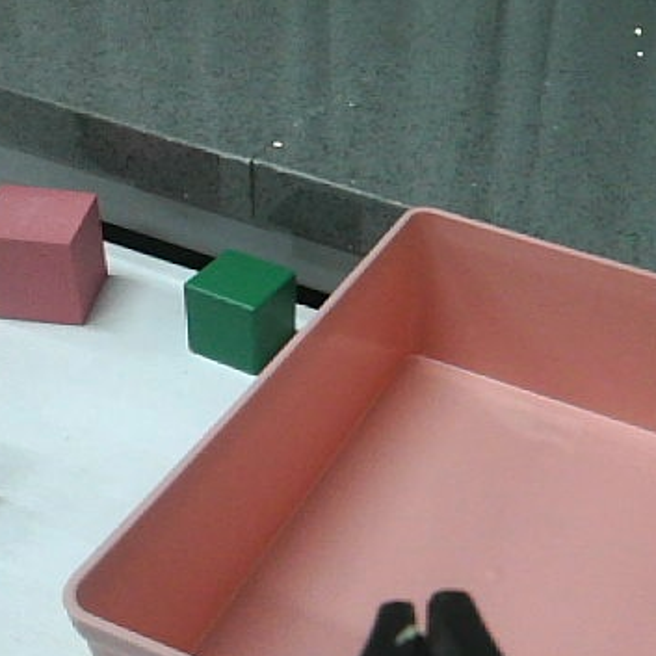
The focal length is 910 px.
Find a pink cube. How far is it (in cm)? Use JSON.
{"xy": [36, 238], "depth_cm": 53.6}
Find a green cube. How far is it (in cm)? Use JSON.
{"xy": [242, 298], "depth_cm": 53.1}
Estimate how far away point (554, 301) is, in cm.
52.3
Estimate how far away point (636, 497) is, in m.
0.51
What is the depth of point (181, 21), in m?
0.71
